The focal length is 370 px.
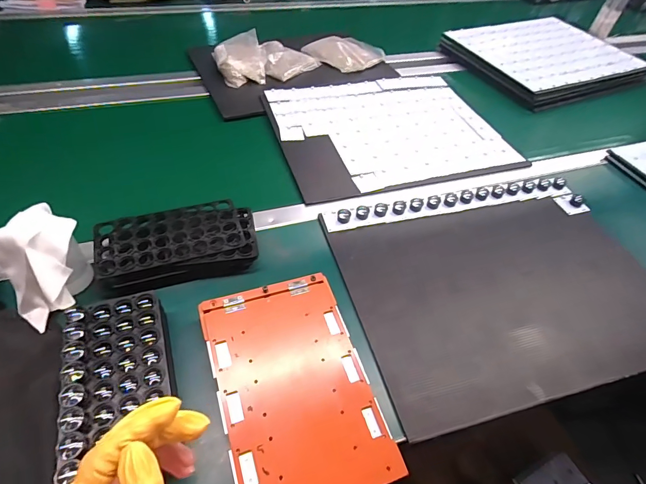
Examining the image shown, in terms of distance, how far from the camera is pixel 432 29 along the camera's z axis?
1.471 m

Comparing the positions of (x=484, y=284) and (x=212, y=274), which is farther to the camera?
(x=484, y=284)

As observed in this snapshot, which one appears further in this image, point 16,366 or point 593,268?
point 593,268

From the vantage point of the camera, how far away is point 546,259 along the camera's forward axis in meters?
0.598

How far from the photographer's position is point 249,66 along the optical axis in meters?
0.871

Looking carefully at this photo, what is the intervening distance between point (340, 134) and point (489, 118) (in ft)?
1.765

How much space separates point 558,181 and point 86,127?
0.994 metres

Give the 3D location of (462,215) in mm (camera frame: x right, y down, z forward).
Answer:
(242, -46, 659)

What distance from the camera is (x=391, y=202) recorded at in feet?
2.099

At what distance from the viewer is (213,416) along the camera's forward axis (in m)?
0.416

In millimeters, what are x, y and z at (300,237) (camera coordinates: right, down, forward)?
(-36, -8, 602)

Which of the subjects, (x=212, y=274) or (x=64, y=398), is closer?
(x=64, y=398)

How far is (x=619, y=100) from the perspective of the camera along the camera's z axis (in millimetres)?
1098

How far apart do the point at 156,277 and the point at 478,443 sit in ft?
2.687

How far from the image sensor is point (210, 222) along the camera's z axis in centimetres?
54.1

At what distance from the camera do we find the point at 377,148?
30.17 inches

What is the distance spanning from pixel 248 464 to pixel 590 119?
1.164 meters

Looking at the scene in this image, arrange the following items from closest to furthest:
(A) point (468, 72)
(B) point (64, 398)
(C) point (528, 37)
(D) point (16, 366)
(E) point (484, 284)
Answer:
(B) point (64, 398)
(D) point (16, 366)
(E) point (484, 284)
(A) point (468, 72)
(C) point (528, 37)

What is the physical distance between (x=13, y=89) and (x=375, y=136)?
792 millimetres

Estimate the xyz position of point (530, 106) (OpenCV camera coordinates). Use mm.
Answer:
(499, -327, 923)

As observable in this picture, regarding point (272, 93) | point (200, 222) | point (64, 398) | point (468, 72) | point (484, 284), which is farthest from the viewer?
point (468, 72)

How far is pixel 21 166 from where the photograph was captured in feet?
2.638

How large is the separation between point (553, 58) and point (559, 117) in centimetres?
16.7
